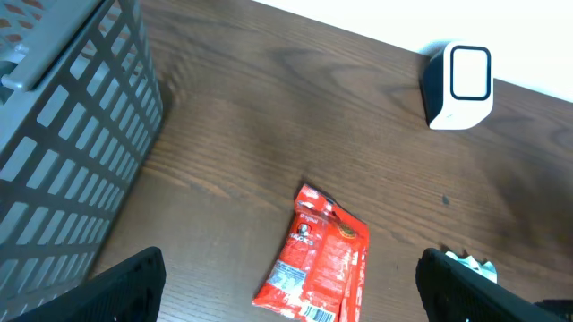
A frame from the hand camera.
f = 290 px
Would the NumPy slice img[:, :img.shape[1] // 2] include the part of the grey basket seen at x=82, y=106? yes
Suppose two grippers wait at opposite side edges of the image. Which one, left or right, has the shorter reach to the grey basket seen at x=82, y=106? left
